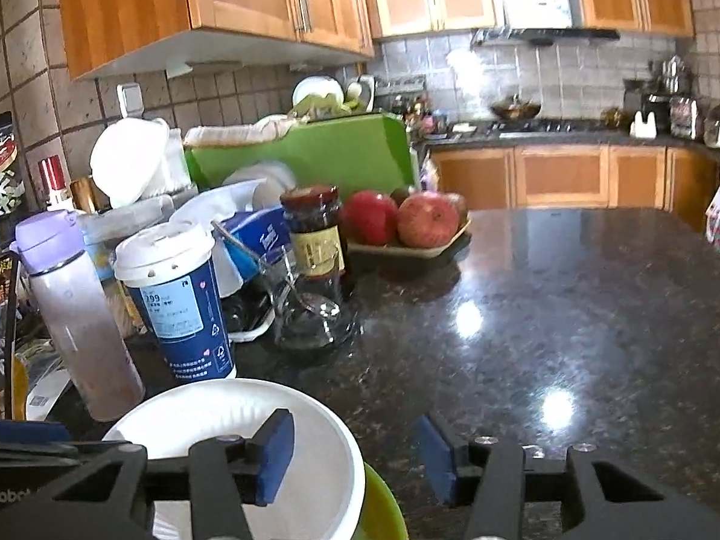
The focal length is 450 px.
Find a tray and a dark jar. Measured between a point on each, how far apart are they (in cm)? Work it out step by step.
Tray: pixel (373, 249), depth: about 61.8 cm
Dark jar: pixel (313, 211), depth: about 46.9 cm
Difference in the image plane: about 7.1 cm
Depth difference = 61.8 - 46.9 = 14.9 cm
Total distance = sqrt(difference in the image plane^2 + depth difference^2) = sqrt(7.1^2 + 14.9^2) = 16.5 cm
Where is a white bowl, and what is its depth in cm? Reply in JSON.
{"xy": [330, 478], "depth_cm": 19.3}
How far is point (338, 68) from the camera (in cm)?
271.6
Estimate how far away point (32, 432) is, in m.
0.15
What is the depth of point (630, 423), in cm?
27.8
